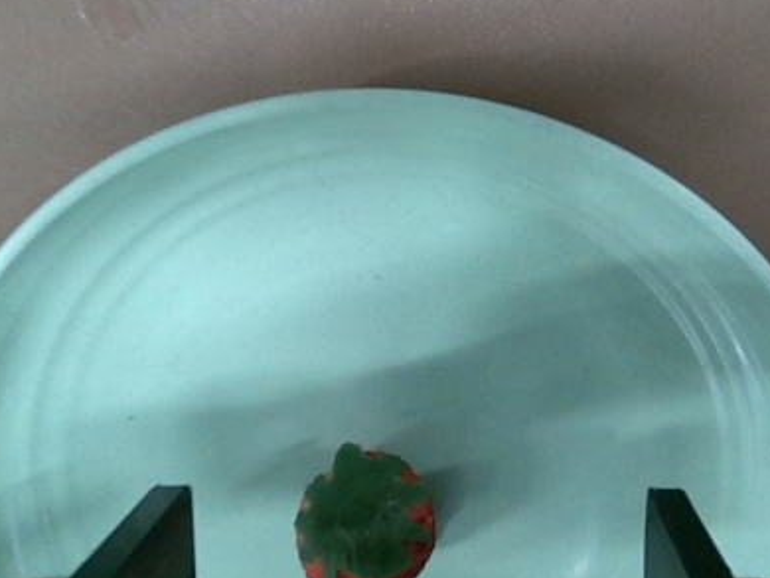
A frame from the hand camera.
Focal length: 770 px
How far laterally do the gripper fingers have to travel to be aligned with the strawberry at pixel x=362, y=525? left 1.2 centimeters
